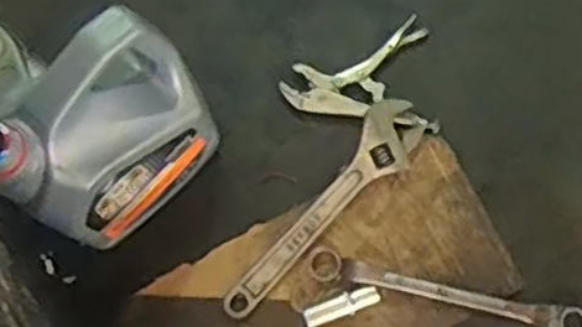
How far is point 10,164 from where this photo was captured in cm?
70.0

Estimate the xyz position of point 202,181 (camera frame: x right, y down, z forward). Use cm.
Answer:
(-9.7, 1.9, 95.4)

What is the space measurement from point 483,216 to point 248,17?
1.163 ft

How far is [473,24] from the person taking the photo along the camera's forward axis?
988 millimetres

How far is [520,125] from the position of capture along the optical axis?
3.468 feet

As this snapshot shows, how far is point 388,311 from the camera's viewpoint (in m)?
0.911

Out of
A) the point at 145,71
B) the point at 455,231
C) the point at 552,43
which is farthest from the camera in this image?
the point at 552,43

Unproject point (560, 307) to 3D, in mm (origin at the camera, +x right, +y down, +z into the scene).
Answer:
(279, 150, 879)

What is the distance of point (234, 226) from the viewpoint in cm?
94.7

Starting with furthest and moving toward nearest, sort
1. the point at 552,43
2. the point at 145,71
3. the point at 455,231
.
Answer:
the point at 552,43 > the point at 455,231 > the point at 145,71

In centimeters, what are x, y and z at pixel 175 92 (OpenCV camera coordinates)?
(-10.8, -6.7, 81.3)

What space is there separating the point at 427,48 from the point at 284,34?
0.169 metres

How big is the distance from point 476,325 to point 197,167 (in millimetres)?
343

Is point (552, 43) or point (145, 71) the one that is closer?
point (145, 71)

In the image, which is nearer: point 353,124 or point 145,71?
point 145,71

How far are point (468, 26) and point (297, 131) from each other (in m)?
0.238

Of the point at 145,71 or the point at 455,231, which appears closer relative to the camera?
the point at 145,71

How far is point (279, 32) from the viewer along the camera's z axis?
0.998 m

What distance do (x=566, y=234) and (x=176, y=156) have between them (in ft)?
1.382

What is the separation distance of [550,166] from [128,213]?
53.9 cm

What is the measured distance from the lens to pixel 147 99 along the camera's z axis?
78.8 centimetres

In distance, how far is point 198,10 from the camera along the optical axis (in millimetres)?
998

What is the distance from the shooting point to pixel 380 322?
0.909 m
